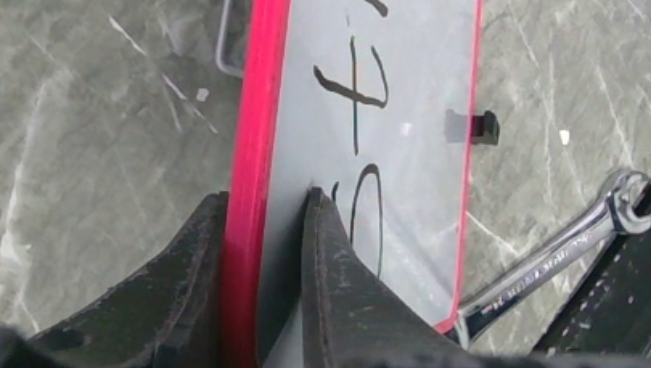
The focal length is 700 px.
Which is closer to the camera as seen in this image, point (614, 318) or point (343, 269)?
point (343, 269)

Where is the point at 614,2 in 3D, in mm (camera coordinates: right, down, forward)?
(204, -128, 486)

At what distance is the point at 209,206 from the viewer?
5.20 inches

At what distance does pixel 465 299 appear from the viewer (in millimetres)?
425

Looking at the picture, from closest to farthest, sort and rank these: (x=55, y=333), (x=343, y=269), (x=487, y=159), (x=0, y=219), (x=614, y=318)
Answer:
1. (x=55, y=333)
2. (x=343, y=269)
3. (x=0, y=219)
4. (x=487, y=159)
5. (x=614, y=318)

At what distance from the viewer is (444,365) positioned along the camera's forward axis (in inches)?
1.38

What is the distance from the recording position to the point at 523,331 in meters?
0.442

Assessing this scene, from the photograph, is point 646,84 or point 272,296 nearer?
point 272,296

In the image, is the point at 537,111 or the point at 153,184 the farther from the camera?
the point at 537,111

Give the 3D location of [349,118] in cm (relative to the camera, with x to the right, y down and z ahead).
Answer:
(0.6, -1.6, 16.5)

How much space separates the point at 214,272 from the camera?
10.5cm

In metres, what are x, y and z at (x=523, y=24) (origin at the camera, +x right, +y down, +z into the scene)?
(0.129, -0.104, 0.452)

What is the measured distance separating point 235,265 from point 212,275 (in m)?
0.013

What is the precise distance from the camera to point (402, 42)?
0.699 feet

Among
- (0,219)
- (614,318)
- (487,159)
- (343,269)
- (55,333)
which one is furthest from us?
(614,318)

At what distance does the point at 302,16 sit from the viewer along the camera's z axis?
0.131 meters

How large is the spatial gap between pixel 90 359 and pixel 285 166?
0.063m

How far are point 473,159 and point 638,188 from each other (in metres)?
0.136

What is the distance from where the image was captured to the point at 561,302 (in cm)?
45.6

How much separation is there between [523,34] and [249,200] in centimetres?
37.7

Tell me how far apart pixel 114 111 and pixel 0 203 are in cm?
6.9

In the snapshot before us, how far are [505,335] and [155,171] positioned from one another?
9.28 inches

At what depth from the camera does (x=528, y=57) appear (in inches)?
17.81
